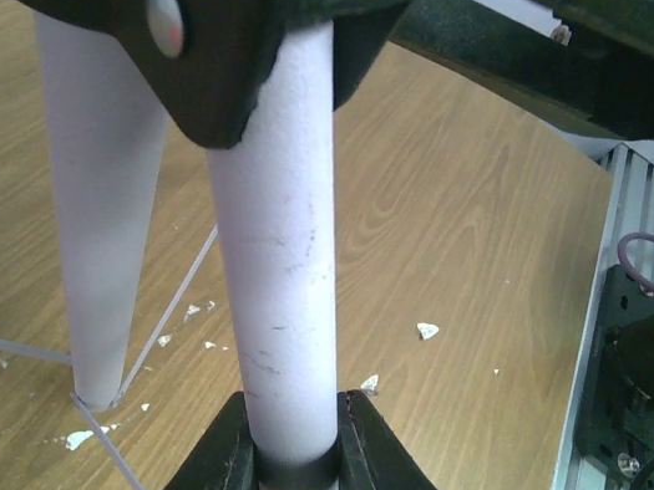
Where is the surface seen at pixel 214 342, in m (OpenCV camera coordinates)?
(-0.067, 0.058, 0.288)

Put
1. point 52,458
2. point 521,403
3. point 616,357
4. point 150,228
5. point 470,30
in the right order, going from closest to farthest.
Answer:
point 470,30
point 52,458
point 150,228
point 521,403
point 616,357

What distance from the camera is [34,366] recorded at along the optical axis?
9.57 inches

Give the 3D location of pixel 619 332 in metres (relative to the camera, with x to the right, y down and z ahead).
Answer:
(0.237, 0.071, 0.407)

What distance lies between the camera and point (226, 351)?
288 mm

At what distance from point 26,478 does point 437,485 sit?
226mm

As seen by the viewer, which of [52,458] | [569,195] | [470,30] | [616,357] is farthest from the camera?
[569,195]

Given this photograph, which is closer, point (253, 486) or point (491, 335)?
point (253, 486)

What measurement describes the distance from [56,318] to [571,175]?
0.503 m

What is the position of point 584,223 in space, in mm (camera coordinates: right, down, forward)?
(255, -22, 497)

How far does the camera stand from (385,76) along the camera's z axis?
49.0 cm

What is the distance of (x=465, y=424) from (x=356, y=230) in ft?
0.507

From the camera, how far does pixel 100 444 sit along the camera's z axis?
0.238m

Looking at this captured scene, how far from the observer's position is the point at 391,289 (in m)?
0.361

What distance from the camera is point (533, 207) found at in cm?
47.7

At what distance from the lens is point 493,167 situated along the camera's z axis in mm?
485

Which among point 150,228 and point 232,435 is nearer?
point 232,435

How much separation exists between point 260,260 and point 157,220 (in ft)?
0.910

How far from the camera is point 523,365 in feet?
1.229

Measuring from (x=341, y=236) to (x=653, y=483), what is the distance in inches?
11.08

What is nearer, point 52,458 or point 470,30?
point 470,30

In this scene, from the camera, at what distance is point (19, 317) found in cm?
25.1

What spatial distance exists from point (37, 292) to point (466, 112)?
428 millimetres
